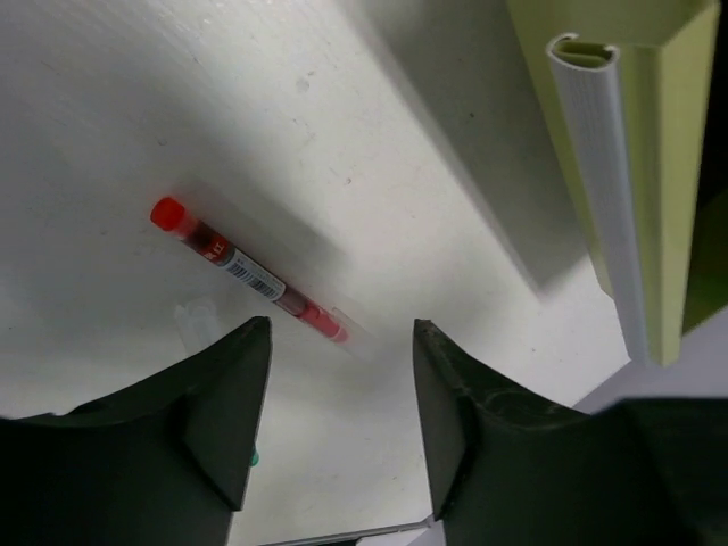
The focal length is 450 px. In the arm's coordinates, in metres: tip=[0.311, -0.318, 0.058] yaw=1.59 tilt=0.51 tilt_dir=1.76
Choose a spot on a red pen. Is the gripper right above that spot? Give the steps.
Red pen: pixel (171, 215)
Spot straight below the gripper: (290, 252)
Offset right in the picture ≈ -0.036 m
Offset up in the picture ≈ 0.035 m
Picture right, in the arm's axes = (cos(yaw), sin(yaw)) = (cos(1.59), sin(1.59)) = (-0.019, 1.000)
Picture up, in the arm's axes = (-sin(yaw), cos(yaw)) = (-1.000, -0.019)
Move = offset right × picture right + offset up × picture up = -0.036 × (-0.019, 1.000) + 0.035 × (-1.000, -0.019) = (-0.034, -0.037) m
Goal = tip + move = (0.311, -0.318) + (-0.034, -0.037) = (0.277, -0.355) m
Distance to move = √((-0.034)² + (-0.037)²) = 0.050 m
Lined up (within 0.02 m)? 0.050 ≥ 0.02, so no
